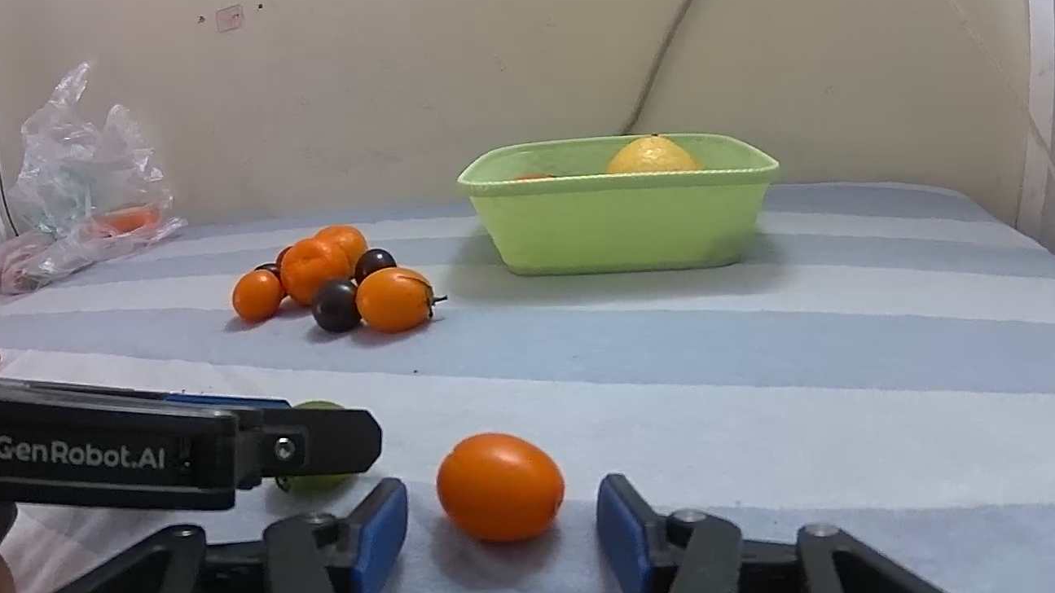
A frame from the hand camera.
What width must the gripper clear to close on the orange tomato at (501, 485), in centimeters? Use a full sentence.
The physical width of the orange tomato at (501, 485) comes out to 3.5 centimeters.

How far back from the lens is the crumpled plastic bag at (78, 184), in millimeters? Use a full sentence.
In camera coordinates, the crumpled plastic bag at (78, 184) has a depth of 560 millimeters.

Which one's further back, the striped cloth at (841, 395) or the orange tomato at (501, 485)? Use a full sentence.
For the striped cloth at (841, 395) versus the orange tomato at (501, 485), the deeper object is the striped cloth.

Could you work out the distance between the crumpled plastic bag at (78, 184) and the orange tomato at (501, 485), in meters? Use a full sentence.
The distance from the crumpled plastic bag at (78, 184) to the orange tomato at (501, 485) is 0.677 meters.

